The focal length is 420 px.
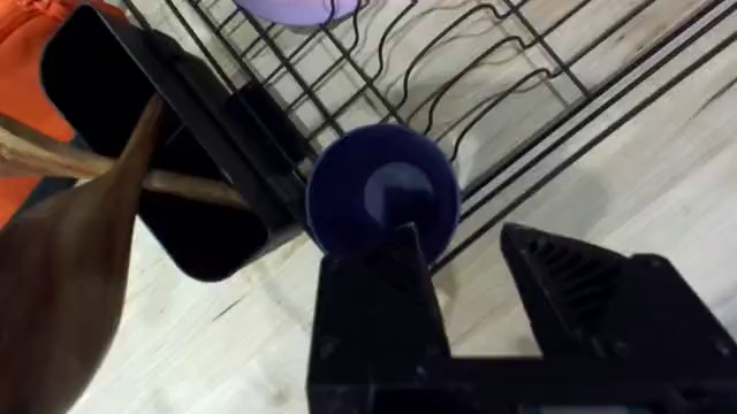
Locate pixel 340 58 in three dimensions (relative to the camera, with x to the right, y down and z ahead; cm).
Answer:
(-1.9, -11.5, 31.5)

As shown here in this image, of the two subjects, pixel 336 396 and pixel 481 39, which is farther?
pixel 481 39

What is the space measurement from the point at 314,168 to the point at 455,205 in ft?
0.23

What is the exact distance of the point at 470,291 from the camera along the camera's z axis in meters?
0.32

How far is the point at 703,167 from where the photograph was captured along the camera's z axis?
0.966ft

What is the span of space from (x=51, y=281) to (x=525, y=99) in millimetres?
296

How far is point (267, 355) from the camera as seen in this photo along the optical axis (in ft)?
1.12

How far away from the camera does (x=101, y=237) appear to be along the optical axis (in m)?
0.16

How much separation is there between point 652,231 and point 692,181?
0.145 feet

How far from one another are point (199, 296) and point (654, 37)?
39.3 cm

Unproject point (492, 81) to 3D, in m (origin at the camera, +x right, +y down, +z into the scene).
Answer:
(0.093, -0.096, 0.308)

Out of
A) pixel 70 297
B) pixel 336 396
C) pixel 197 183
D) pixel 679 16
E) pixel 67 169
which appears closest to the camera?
pixel 336 396

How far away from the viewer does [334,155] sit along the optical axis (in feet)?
0.70

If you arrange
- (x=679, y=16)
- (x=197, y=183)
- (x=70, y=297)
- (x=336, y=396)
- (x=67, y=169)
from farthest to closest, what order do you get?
(x=679, y=16) > (x=197, y=183) > (x=67, y=169) > (x=70, y=297) > (x=336, y=396)

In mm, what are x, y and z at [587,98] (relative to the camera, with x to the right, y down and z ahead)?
(158, -80, 297)

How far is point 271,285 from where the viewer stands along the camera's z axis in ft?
1.11

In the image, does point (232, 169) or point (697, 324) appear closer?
point (697, 324)

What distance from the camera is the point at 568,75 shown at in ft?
0.95

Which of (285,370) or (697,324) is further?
(285,370)

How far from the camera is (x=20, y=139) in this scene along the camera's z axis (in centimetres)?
17.4

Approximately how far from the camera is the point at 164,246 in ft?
0.70

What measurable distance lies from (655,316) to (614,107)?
236mm

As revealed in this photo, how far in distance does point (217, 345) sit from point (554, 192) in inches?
11.51
